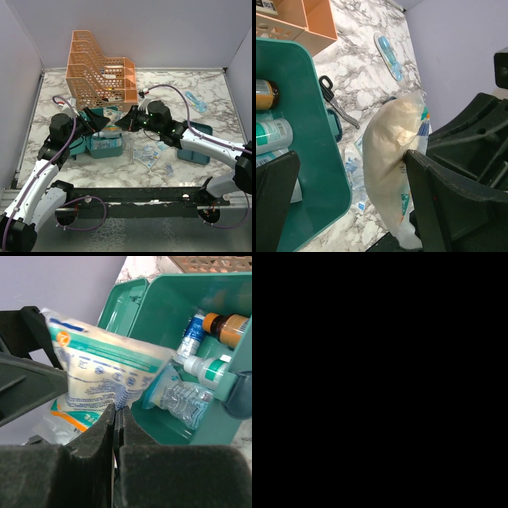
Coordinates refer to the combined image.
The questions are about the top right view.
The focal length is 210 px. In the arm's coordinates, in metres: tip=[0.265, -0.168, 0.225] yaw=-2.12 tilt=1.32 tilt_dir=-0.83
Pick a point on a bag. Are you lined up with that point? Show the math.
Bag: at (394, 157)
Going straight down, the gripper lands at: (351, 154)
Offset right in the image ~ 0.010 m
Offset up in the image ~ -0.005 m
Image right, in the arm's axes = (cos(yaw), sin(yaw)) = (cos(-2.12), sin(-2.12)) = (-0.522, -0.853)
Image up, in the arm's axes = (-sin(yaw), cos(yaw)) = (0.853, -0.522)
Move = offset right * image right + offset up * image up = 0.010 * (-0.522, -0.853) + (-0.005) * (0.853, -0.522) = (-0.009, -0.006) m
New position = tip + move = (0.265, -0.168) + (-0.009, -0.006) = (0.256, -0.174) m
Distance to move = sqrt((-0.009)**2 + (-0.006)**2) = 0.011 m
Lined up (within 0.02 m)? 0.011 < 0.02, so yes
